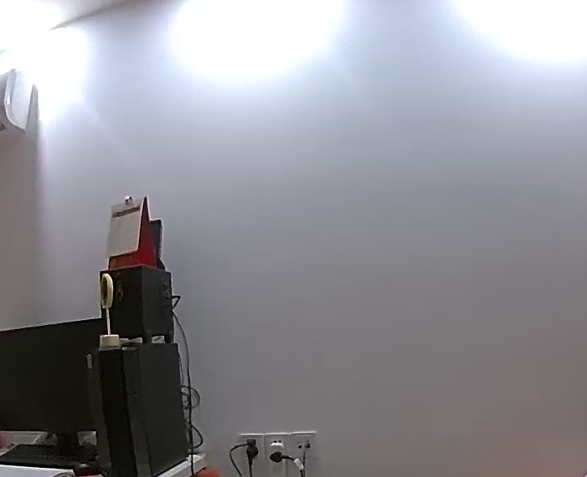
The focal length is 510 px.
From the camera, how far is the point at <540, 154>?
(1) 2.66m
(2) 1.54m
2
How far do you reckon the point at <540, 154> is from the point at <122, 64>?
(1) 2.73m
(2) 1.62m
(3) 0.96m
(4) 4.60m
2
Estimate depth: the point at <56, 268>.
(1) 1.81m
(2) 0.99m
1
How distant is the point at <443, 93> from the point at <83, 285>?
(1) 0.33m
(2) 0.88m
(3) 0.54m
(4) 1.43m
4
